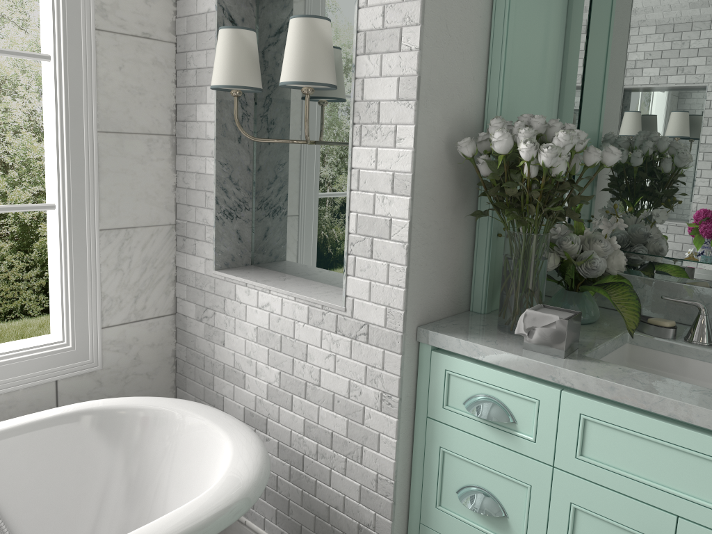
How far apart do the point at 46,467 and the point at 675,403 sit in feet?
6.07

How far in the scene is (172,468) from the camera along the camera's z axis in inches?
80.5

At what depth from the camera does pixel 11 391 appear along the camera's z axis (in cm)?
217

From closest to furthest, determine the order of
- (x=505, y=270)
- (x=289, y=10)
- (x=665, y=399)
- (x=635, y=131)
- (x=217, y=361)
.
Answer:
(x=665, y=399) → (x=505, y=270) → (x=635, y=131) → (x=289, y=10) → (x=217, y=361)

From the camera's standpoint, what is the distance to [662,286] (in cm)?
205

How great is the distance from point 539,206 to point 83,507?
1.74m

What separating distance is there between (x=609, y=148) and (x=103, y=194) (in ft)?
5.81

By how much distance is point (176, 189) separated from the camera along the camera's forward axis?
2547 mm

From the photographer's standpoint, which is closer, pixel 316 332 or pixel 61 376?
pixel 316 332

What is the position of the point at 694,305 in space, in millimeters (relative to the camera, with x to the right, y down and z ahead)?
(1007, 192, 1830)

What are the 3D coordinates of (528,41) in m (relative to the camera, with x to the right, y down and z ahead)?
(0.56, -0.65, 2.01)

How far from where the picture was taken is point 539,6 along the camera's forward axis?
6.67 ft

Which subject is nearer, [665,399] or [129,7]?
[665,399]

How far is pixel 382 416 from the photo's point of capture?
1889 mm

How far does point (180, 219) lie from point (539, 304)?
1505mm

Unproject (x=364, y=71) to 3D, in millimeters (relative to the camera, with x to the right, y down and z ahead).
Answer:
(26, -501, 1818)

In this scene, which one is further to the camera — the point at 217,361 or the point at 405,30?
the point at 217,361

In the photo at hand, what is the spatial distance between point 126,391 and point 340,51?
1.59 metres

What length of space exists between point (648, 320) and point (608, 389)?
0.52 meters

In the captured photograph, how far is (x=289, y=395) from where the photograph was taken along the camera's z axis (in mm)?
2174

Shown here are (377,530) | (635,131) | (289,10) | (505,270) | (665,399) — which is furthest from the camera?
(289,10)

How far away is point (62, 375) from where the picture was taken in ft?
7.54

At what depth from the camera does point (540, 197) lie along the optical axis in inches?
66.5
